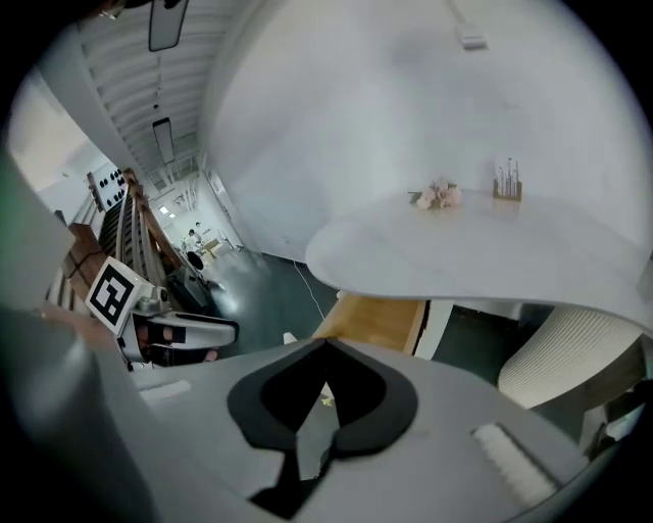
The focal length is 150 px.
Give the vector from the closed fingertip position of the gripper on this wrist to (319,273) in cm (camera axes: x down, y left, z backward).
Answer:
(-2.3, 1.0, -24.3)

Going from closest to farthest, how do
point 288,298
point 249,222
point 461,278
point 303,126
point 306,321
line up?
1. point 461,278
2. point 303,126
3. point 306,321
4. point 288,298
5. point 249,222

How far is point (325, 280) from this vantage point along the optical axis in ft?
1.054

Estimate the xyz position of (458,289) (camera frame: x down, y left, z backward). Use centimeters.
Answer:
(4.5, -20.1, -19.2)

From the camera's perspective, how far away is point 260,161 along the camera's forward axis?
121.8 centimetres

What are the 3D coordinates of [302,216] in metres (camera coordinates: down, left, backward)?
(-0.385, 0.217, -1.315)

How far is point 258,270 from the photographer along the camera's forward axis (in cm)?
240.1

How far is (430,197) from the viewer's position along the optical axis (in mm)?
412

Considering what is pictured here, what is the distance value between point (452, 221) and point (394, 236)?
0.170 m

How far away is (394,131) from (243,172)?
1.682m

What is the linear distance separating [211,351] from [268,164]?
142.7 centimetres

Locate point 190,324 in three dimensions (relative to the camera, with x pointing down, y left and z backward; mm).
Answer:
(73, 155, -133)

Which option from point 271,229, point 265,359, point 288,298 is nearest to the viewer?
point 265,359

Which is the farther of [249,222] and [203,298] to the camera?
[249,222]

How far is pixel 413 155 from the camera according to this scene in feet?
1.740

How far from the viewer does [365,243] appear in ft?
1.285

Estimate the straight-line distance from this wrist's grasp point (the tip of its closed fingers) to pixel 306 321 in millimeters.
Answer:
1264

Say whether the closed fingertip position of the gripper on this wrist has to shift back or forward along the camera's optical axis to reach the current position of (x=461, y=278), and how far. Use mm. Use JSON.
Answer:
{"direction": "forward", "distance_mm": 98}

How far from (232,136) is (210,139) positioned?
863 millimetres

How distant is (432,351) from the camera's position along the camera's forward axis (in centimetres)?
59.3

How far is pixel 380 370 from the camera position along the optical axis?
6.3 cm

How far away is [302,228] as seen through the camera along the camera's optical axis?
4.690 feet

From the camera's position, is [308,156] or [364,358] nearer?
[364,358]

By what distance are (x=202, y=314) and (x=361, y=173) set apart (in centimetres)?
218.1

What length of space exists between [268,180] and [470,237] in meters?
1.529

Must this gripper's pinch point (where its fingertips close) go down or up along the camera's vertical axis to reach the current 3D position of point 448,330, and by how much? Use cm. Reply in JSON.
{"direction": "down", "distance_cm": 38.1}

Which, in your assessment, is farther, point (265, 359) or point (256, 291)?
point (256, 291)
